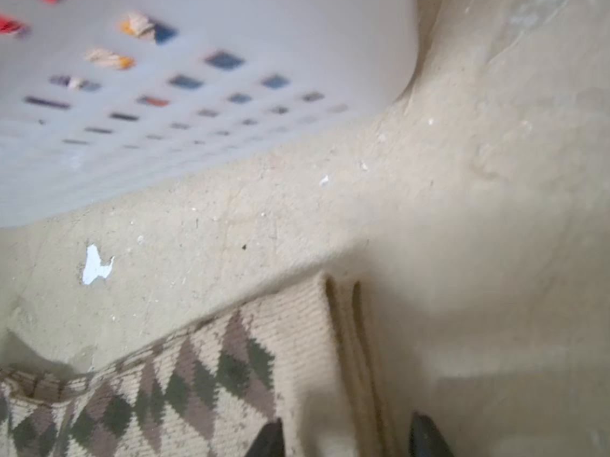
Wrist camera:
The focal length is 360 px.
Seen from the camera, the spot at column 182, row 232 lies at a depth of 0.170 meters.
The estimated depth of the spot at column 138, row 429 from the camera is 0.154 meters.
Of the spot at column 224, row 433 and the spot at column 114, row 385, the camera is closer to the spot at column 224, row 433.
Looking at the spot at column 120, row 212 and the spot at column 356, row 218, what sits nearer the lens is the spot at column 356, row 218.
The distance from the camera to the spot at column 227, row 112 comes out to 0.095 meters.
distance from the spot at column 224, row 433 to the spot at column 120, row 212 is roughly 0.127 meters
